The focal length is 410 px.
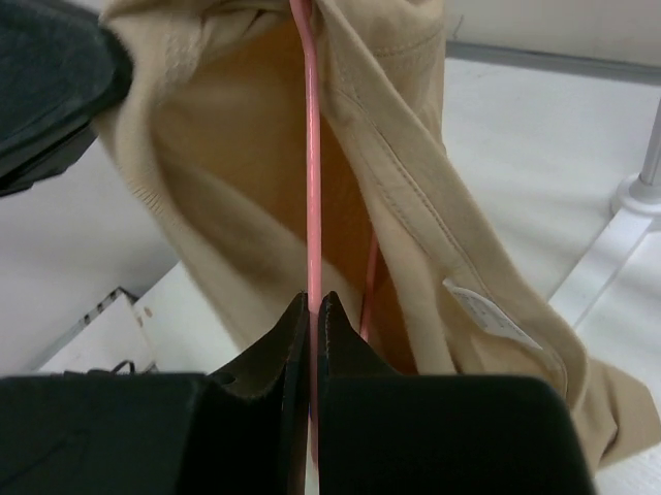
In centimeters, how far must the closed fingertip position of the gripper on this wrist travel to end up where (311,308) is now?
2.3

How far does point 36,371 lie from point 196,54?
80.6cm

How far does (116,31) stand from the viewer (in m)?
0.094

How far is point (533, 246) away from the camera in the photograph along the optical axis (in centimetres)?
44.2

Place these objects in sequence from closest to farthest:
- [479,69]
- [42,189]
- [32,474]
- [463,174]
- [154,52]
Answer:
[32,474] < [154,52] < [463,174] < [42,189] < [479,69]

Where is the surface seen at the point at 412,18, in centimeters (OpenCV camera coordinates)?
(2.7, -7.8, 13.5)

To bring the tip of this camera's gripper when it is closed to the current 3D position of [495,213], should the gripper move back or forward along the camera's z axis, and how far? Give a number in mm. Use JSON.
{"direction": "forward", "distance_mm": 341}

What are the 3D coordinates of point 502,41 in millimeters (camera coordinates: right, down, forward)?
(279, -343, 662)

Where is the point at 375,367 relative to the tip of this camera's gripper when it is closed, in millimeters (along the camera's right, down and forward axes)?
(14, 4, -67)

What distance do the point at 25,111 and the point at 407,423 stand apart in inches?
4.43

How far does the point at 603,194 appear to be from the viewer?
443 mm

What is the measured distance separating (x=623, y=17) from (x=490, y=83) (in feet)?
0.581

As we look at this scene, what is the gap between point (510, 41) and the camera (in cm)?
65.1

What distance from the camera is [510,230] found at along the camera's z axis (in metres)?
0.466

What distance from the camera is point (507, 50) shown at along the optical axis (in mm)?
667

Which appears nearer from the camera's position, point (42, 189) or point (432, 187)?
point (432, 187)

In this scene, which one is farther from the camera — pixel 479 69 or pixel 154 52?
pixel 479 69

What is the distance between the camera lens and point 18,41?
0.091 m

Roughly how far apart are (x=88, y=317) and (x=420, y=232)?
29.93 inches

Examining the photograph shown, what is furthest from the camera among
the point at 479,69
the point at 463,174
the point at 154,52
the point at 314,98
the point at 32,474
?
the point at 479,69

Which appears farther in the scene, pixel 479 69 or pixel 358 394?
pixel 479 69

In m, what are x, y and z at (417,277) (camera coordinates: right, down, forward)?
(0.030, 0.010, 0.145)

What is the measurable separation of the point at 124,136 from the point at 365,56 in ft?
0.221

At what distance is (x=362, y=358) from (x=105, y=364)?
2.187 ft

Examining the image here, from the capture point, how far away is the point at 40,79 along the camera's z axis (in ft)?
0.305

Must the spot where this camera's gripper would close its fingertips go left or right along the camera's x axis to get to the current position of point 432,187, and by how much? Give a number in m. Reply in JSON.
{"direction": "right", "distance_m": 0.038}

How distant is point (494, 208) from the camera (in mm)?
494
